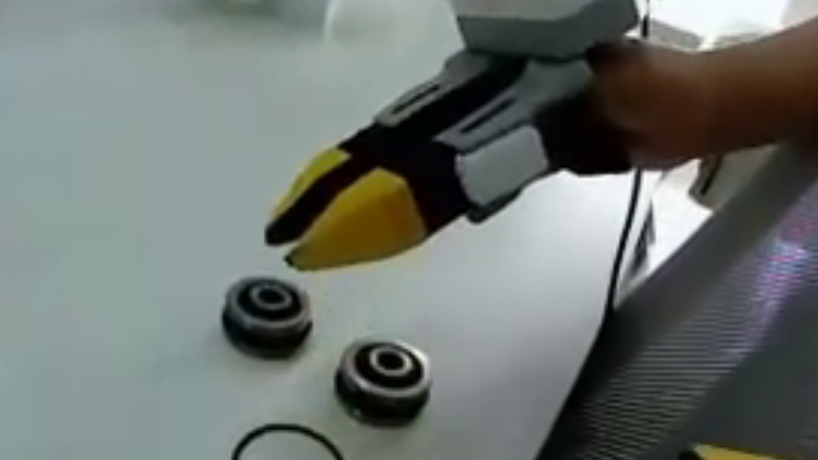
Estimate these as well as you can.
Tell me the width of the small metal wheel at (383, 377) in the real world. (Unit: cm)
Probably around 4.1 cm.
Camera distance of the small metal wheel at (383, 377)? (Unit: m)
Estimated at 0.265 m.
